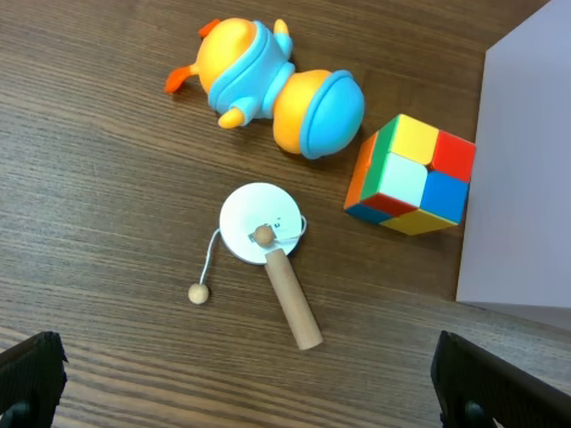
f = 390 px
I'd like the distance from the camera to the surface at (337, 149). No need to be exact. Spell it out. twenty-three centimetres
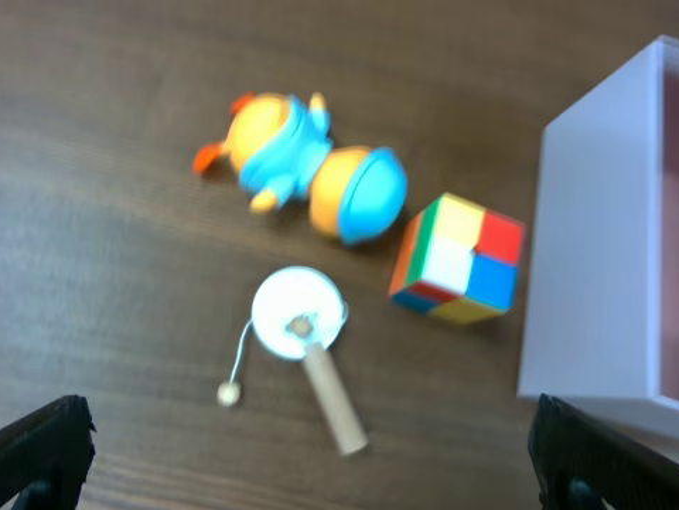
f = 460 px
I'd like the distance from the camera to the surface at (221, 437). No need to be exact. Spell it out. twenty-four centimetres
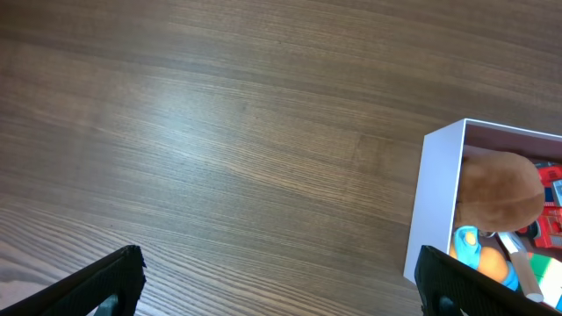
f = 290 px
I'd like the distance from the camera to the surface at (238, 269). No need to be exact. Spell it out. thirty-eight centimetres
